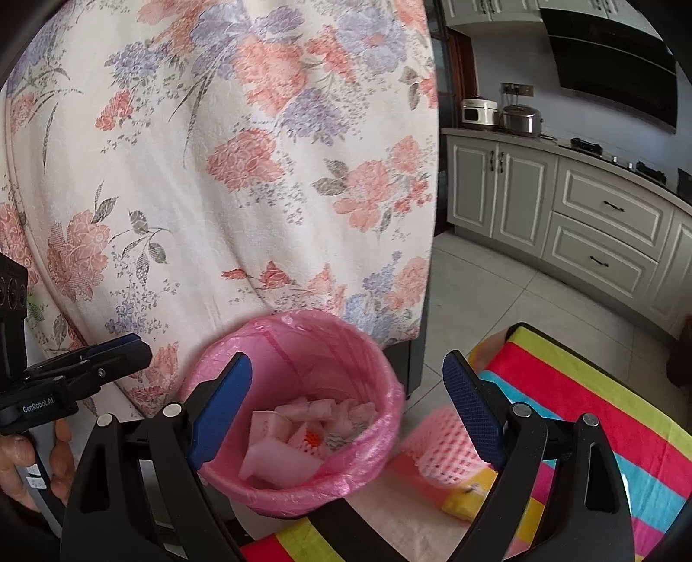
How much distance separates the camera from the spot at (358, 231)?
40.8 centimeters

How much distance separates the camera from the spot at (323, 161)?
33.0 centimeters

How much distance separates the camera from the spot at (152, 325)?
25.5 centimeters

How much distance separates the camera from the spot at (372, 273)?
46.5 centimeters

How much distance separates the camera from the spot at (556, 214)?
110.6 centimeters

